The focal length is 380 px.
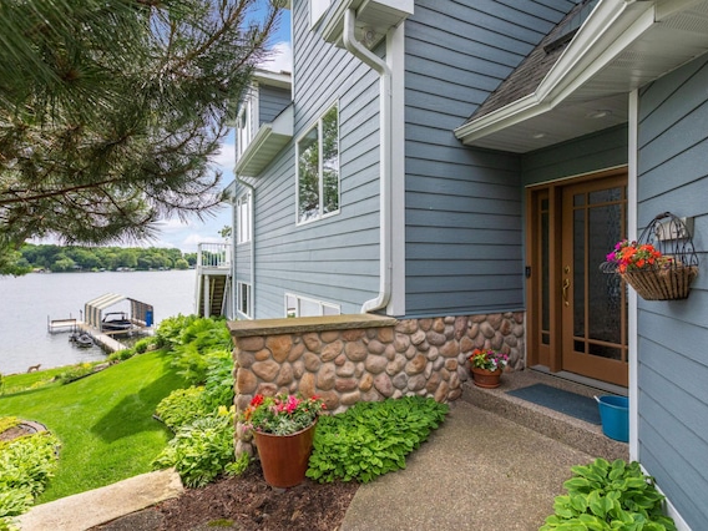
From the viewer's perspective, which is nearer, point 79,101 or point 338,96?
point 79,101

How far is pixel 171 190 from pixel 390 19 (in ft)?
8.94

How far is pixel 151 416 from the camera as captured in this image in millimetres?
5412

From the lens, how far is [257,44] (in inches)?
101

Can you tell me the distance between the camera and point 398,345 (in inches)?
152

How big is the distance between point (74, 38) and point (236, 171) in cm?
816

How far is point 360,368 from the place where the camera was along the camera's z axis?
12.2 ft

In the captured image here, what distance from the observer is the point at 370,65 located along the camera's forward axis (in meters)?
3.77

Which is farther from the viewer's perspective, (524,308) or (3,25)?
(524,308)

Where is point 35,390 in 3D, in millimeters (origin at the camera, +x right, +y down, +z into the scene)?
(-7981, 3139, 9432)

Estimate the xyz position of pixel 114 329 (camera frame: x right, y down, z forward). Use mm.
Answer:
(-15562, 4163, 24395)

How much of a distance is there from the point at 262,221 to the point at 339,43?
5.33 metres

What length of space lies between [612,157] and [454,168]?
147cm

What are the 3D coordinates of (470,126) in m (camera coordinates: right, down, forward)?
(1.22, -1.46, 3.93)

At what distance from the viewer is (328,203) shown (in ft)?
17.3

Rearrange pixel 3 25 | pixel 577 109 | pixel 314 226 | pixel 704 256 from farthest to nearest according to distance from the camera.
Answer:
1. pixel 314 226
2. pixel 577 109
3. pixel 704 256
4. pixel 3 25

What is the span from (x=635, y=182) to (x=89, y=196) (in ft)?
14.8

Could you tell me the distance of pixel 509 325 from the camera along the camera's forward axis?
14.6 feet

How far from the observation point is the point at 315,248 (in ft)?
18.7

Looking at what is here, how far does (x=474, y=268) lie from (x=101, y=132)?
12.0ft

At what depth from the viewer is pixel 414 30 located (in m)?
3.93

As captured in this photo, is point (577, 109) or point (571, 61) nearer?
point (571, 61)

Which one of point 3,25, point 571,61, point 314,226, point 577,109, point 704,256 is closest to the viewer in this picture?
point 3,25
